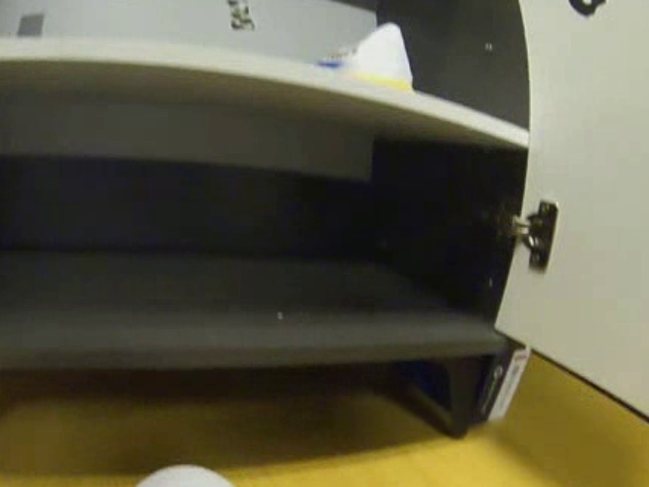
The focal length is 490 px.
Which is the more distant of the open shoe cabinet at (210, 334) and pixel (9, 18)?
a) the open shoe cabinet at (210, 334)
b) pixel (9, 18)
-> b)
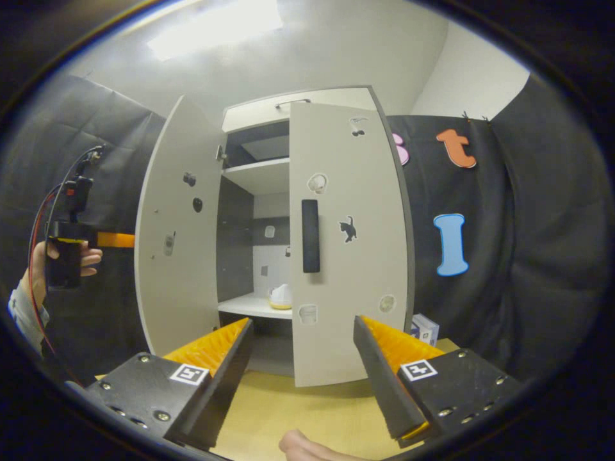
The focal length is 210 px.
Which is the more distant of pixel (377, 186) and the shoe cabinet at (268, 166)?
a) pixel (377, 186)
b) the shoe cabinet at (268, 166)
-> b)
